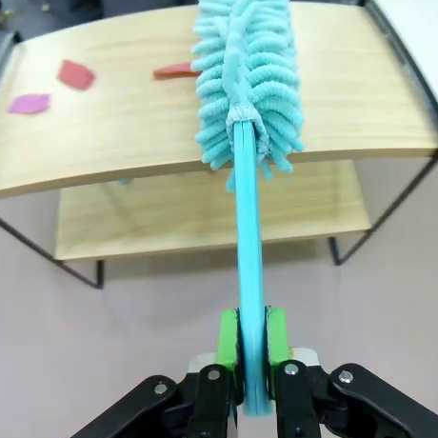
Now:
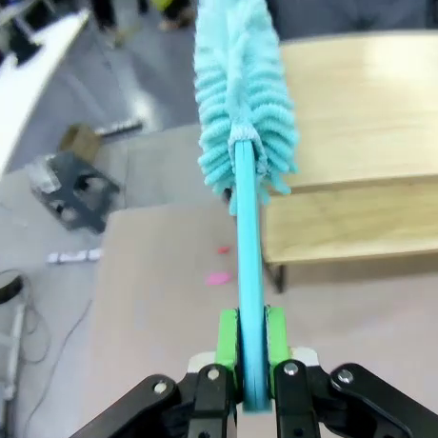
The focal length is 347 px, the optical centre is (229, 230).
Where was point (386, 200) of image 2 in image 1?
[186, 188]
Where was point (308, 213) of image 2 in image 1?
[101, 206]
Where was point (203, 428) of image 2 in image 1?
on the gripper
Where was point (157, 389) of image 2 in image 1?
on the gripper
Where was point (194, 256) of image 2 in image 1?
[18, 252]
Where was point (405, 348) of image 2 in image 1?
hidden
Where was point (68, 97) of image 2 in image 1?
out of view
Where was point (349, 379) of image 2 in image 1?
on the gripper
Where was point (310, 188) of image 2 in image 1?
[37, 185]
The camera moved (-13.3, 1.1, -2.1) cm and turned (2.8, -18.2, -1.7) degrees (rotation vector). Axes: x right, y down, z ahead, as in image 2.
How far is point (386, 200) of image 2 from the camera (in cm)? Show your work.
In image 1: (186, 188)
Lens distortion: too large to triangulate
Depth: about 44.6 cm
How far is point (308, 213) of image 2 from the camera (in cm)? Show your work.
In image 1: (101, 206)
Lens distortion: too large to triangulate
Depth: about 47.1 cm
